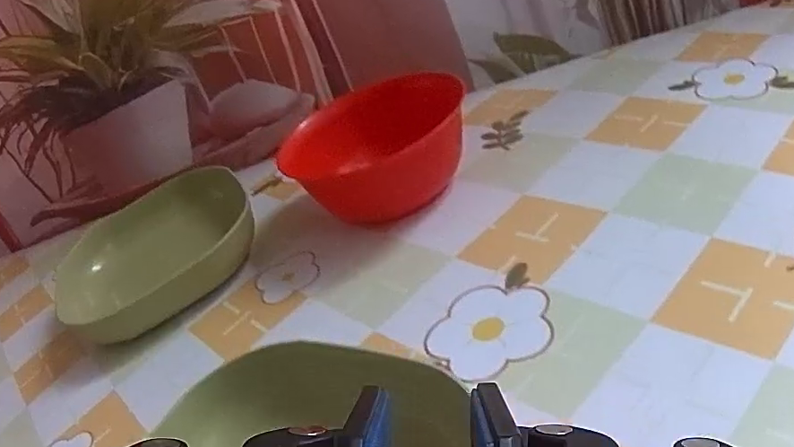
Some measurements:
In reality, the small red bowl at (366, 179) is 9.2cm wide.
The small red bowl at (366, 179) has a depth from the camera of 34.3cm.
